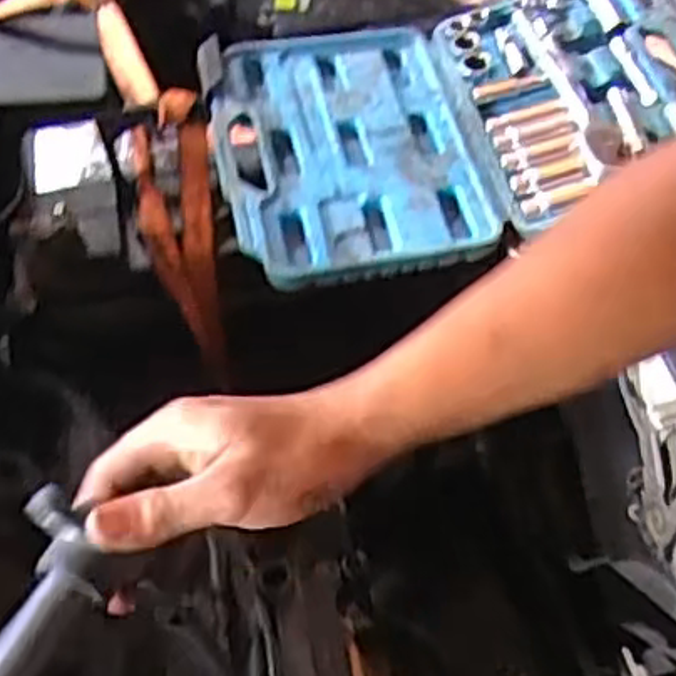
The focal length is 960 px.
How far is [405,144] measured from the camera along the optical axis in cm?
73.1

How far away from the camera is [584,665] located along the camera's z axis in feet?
2.526

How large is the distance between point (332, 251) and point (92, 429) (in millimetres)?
209

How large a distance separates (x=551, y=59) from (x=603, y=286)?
15.35 inches

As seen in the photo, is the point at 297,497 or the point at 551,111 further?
the point at 551,111

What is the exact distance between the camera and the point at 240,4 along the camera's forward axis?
0.938 meters

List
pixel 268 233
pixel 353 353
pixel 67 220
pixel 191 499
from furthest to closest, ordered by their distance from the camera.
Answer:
pixel 353 353 → pixel 67 220 → pixel 268 233 → pixel 191 499

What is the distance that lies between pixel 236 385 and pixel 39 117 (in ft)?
0.965

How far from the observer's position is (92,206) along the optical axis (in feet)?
2.602

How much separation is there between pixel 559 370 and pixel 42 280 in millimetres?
447

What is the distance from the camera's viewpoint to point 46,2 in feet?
2.948

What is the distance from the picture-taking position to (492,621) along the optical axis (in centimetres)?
80.4

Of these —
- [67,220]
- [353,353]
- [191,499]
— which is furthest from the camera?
[353,353]

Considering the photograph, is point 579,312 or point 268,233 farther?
point 268,233

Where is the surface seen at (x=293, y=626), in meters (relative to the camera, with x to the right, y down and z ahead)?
(-0.025, 0.173, 0.606)

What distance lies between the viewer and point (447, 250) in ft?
2.244

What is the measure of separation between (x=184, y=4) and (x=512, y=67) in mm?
375

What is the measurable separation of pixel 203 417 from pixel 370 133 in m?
0.364

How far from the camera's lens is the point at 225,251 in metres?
0.784

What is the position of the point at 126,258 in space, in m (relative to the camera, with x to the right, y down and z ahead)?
(-0.167, -0.065, 0.780)

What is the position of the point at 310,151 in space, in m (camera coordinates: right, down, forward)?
(-0.021, -0.145, 0.738)

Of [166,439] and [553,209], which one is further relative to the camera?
[553,209]

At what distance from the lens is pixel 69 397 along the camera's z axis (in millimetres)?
727
